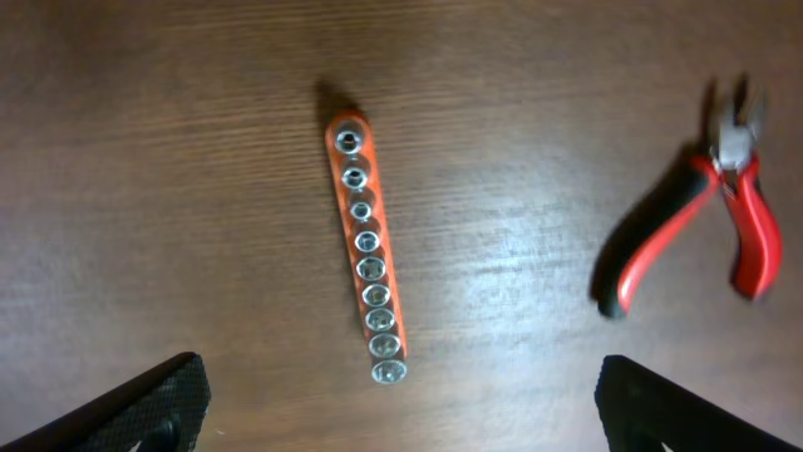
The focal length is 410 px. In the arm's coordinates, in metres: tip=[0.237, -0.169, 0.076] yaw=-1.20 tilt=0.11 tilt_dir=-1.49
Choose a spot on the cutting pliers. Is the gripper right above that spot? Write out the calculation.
Cutting pliers: pixel (723, 167)
Going straight down, the gripper lands at: (379, 237)
Error right in the image ≈ 0.140 m
Error up in the image ≈ 0.023 m
Image right, in the arm's axes = (cos(yaw), sin(yaw)) = (cos(-1.20), sin(-1.20)) = (0.362, -0.932)
Image up, in the arm's axes = (-sin(yaw), cos(yaw)) = (0.932, 0.362)
Move = error right * image right + error up * image up = 0.140 * (0.362, -0.932) + 0.023 * (0.932, 0.362) = (0.072, -0.122) m
Goal = tip + move = (0.237, -0.169) + (0.072, -0.122) = (0.309, -0.291) m
Distance to move = sqrt(0.072^2 + (-0.122)^2) = 0.142 m
Lined up (within 0.02 m)? 0.142 >= 0.02, so no
